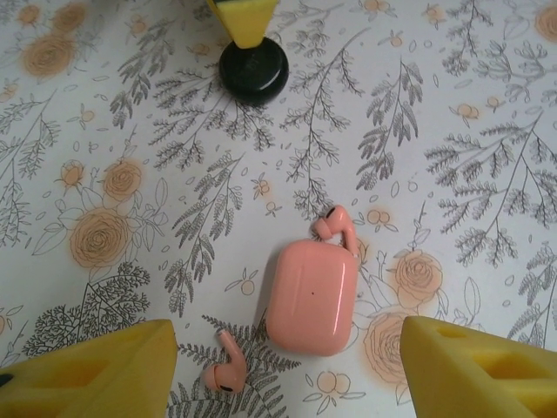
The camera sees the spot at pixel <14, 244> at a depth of 222mm.
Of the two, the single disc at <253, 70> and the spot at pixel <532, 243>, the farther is the single disc at <253, 70>.
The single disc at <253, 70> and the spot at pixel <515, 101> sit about 179mm from each other.
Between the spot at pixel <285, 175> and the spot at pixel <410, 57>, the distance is 130mm.
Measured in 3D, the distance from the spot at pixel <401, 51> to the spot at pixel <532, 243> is 157mm.
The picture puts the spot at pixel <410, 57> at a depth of 247mm.
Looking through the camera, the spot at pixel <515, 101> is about 227mm away.
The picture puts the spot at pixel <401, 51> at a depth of 249mm.
